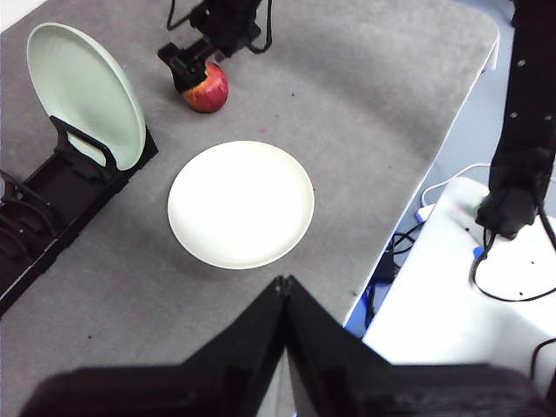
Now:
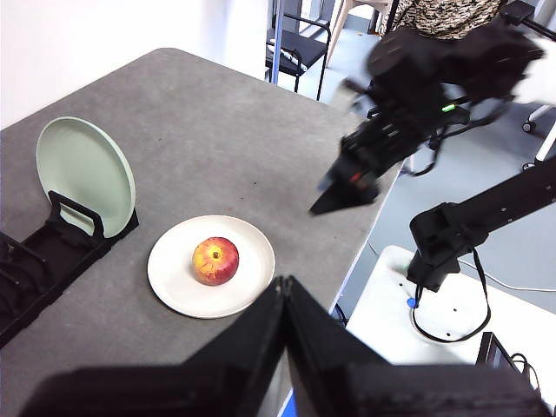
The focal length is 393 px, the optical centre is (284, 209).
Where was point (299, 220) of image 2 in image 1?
[345, 144]
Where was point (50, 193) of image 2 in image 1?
[52, 118]
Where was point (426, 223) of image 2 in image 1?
[516, 163]
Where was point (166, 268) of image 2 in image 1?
[189, 207]
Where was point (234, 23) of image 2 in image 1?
out of view
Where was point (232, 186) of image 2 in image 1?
[265, 100]
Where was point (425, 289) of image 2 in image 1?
[498, 236]
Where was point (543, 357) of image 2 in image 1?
out of view
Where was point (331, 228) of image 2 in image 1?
[385, 156]
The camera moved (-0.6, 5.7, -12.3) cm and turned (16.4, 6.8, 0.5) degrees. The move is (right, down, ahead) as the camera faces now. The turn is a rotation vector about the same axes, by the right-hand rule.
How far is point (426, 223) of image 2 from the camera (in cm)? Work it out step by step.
In image 1: (516, 163)
Lens distortion: small
With the camera's turn undone = (516, 163) rotated by (-16.4, -6.8, -0.5) degrees = (458, 274)
Parallax in y = 274 - 223 = 51 px
Pixels from centre = 274 - 209 = 65 px
Depth = (focal length · move down - pixels from centre · move ahead) / parallax = (393 · 5.7 - 65 · (-12.3)) / 51 = (2240.1 - (-799.5)) / 51 = 3039.6 / 51 = 59.6 cm
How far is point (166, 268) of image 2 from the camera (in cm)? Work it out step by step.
In image 1: (189, 207)
Lens distortion: small
With the camera's turn undone = (189, 207) rotated by (-16.4, -6.8, -0.5) degrees = (133, 326)
Parallax in y = 326 - 268 = 58 px
Pixels from centre = 326 - 209 = 117 px
Depth = (focal length · move down - pixels from centre · move ahead) / parallax = (393 · 5.7 - 117 · (-12.3)) / 58 = (2240.1 - (-1439.1)) / 58 = 3679.2 / 58 = 63.4 cm
